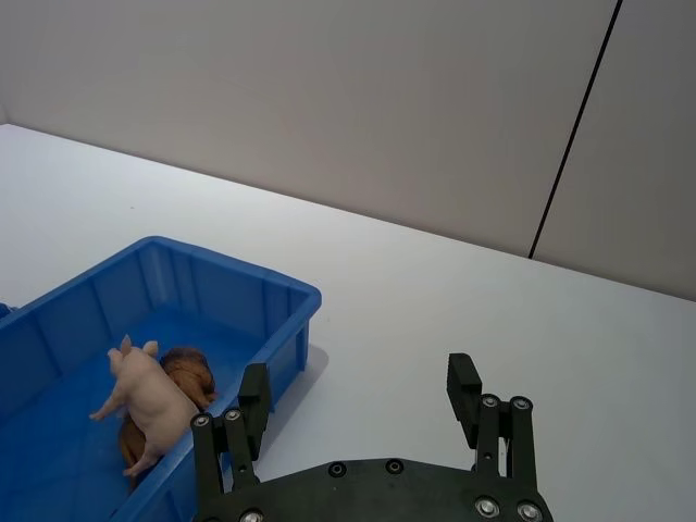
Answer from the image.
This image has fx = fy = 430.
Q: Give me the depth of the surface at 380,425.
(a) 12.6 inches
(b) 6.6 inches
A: a
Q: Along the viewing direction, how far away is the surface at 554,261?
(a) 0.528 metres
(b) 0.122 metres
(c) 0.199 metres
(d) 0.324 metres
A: a
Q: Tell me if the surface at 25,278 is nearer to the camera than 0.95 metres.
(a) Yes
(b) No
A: a
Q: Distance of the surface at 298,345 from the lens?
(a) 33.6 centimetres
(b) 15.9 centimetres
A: a
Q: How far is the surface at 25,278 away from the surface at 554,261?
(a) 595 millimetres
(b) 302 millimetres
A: a
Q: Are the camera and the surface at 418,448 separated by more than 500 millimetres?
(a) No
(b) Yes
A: a
